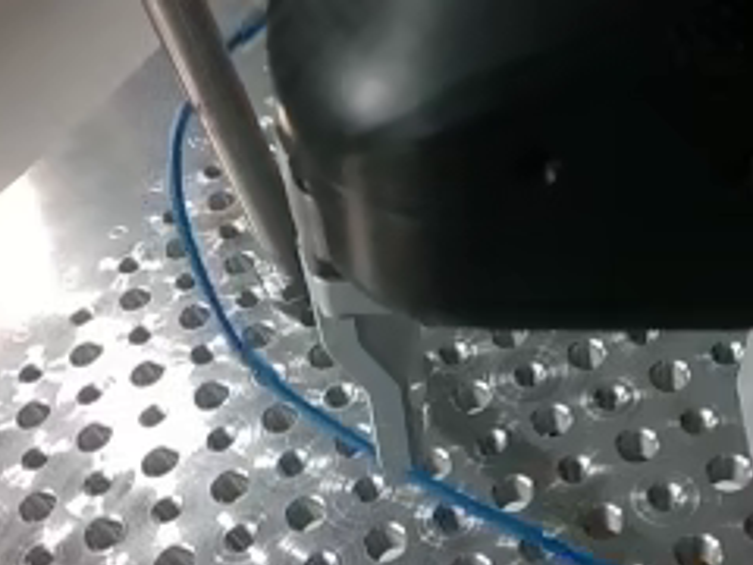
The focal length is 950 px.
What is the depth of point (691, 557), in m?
0.186
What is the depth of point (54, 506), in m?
0.216
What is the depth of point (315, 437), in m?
0.217
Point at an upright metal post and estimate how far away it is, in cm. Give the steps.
Position in the image: (221, 142)
Edges: (213, 152), (258, 130)
Size in pixels = sqrt((258 - 213)^2 + (152 - 130)^2) = 50 px
True size: about 1.1 cm
Distance = focal length * true size / size in pixels = 950 * 1.1 / 50 = 20.9 cm
